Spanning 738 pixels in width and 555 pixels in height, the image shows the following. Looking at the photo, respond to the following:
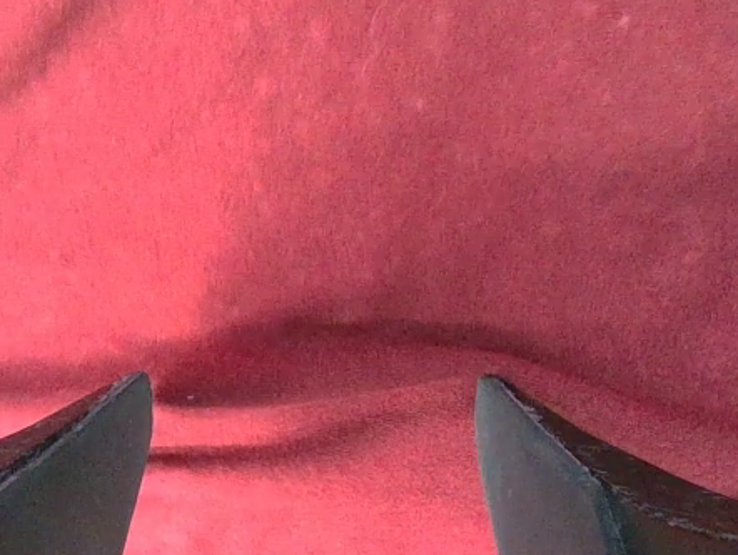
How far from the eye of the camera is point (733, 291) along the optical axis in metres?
0.125

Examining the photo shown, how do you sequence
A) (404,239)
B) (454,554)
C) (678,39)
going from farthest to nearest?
1. (454,554)
2. (404,239)
3. (678,39)

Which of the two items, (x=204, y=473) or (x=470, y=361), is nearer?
(x=470, y=361)

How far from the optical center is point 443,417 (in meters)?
0.148

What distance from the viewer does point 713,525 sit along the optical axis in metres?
0.067

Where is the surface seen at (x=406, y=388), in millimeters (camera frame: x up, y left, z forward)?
(-25, -8, 146)

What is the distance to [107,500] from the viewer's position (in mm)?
116

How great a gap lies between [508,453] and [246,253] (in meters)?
0.070

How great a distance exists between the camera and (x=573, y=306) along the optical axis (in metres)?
0.133

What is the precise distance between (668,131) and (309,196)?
6.8cm

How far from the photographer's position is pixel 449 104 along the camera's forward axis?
0.124 meters

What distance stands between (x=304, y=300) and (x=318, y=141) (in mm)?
36

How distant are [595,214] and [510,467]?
0.050 metres

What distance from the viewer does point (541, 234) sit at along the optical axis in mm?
130

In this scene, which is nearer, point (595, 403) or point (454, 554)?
point (595, 403)

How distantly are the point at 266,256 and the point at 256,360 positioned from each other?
0.028 metres

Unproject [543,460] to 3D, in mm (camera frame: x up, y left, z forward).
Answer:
(-28, -26, 100)

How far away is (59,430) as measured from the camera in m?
0.102

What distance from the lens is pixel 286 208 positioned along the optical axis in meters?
0.139

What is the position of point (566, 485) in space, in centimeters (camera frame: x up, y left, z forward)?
(-2.8, -2.7, 9.0)

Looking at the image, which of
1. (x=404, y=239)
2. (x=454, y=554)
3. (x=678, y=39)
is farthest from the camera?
(x=454, y=554)

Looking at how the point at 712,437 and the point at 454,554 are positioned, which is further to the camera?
the point at 454,554

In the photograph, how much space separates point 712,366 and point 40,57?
0.503ft
